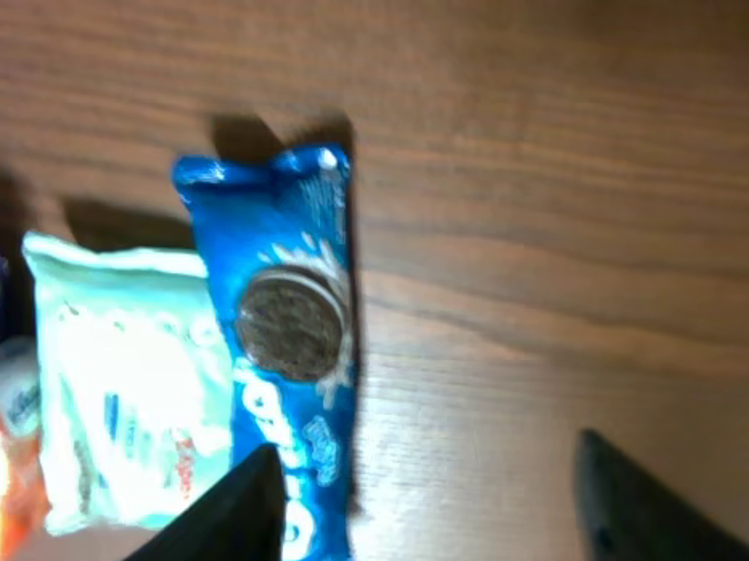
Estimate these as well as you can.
A vertical line sweeps across the photo from right to left. Which does it reach last, the blue Oreo pack at (290,370) or the mint-green packet at (118,386)?
The mint-green packet.
Which edge of the image, left or right, should be trimmed inward to remove the mint-green packet at (118,386) while keeping the blue Oreo pack at (290,370)?
Left.
